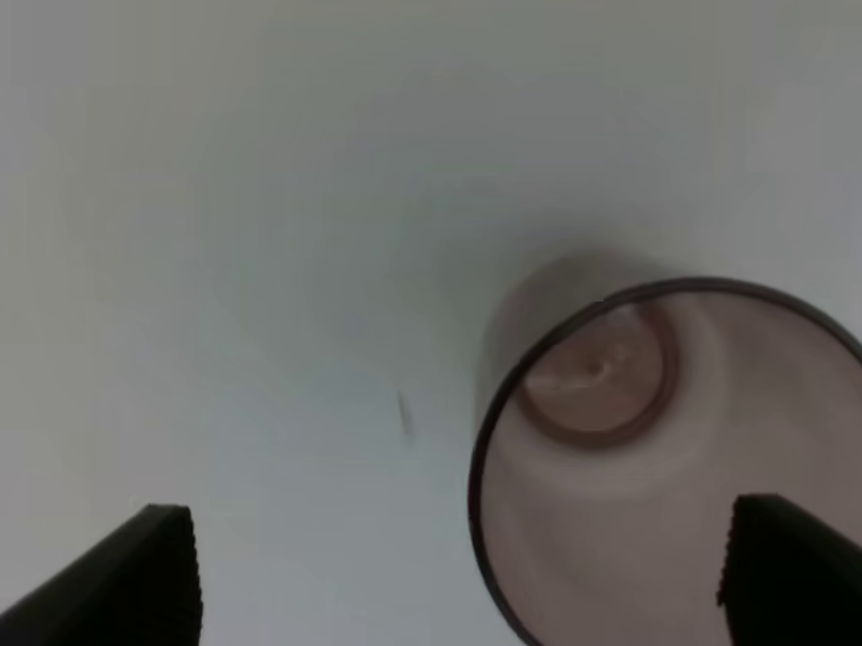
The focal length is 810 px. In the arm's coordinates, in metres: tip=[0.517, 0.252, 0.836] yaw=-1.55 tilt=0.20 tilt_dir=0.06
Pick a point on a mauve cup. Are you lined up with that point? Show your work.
Mauve cup: at (683, 396)
Going straight down, the gripper lands at: (451, 357)
Offset right in the picture ≈ 0.065 m
Offset up in the picture ≈ -0.011 m
Picture right, in the arm's axes = (cos(yaw), sin(yaw)) = (cos(-1.55), sin(-1.55)) = (0.021, -1.000)
Picture up, in the arm's axes = (-sin(yaw), cos(yaw)) = (1.000, 0.021)
Move = offset right * picture right + offset up * picture up = 0.065 * (0.021, -1.000) + (-0.011) * (1.000, 0.021) = (-0.010, -0.065) m
Target = tip + move = (0.517, 0.252) + (-0.010, -0.065) = (0.507, 0.187) m
Distance to move = sqrt((-0.010)^2 + (-0.065)^2) = 0.066 m
Lined up (within 0.02 m)? 0.066 >= 0.02, so no
